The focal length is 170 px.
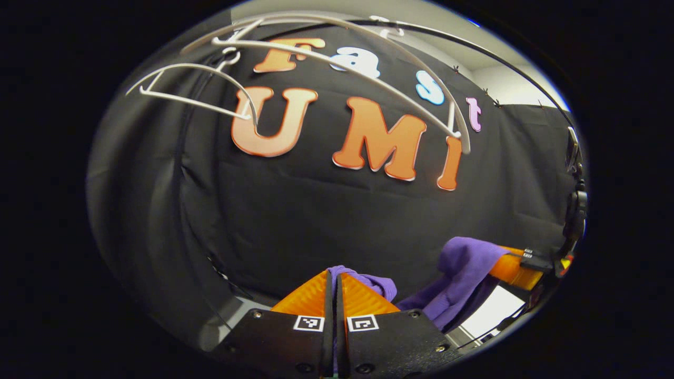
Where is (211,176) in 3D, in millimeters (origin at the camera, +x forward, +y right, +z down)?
(629, -581, -82)

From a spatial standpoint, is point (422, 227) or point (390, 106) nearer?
point (390, 106)

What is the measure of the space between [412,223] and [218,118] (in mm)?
1052

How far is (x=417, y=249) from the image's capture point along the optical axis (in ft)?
2.501

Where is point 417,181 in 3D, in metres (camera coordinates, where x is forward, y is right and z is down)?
(0.706, 0.376, -0.056)

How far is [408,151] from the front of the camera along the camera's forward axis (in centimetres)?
65.4

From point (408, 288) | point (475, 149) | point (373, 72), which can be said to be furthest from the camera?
point (408, 288)

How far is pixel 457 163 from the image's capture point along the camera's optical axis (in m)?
0.667

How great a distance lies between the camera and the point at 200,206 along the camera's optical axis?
0.642m

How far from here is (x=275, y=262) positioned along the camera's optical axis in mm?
735

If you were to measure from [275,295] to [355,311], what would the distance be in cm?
102.0

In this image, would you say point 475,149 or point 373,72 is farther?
point 475,149

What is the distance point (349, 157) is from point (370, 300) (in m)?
0.599

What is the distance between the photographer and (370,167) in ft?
2.178

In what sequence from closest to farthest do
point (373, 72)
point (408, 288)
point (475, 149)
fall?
1. point (373, 72)
2. point (475, 149)
3. point (408, 288)

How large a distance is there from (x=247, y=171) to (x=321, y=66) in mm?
585

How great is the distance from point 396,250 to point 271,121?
883mm

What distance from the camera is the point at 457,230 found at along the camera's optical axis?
2.344 feet

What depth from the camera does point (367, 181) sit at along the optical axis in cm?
68.2

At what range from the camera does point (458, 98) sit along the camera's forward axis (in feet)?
1.926

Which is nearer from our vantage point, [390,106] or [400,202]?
[390,106]

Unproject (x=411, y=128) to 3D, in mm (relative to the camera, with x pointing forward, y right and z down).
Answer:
(617, 322, -306)

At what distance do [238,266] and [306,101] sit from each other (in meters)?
0.975
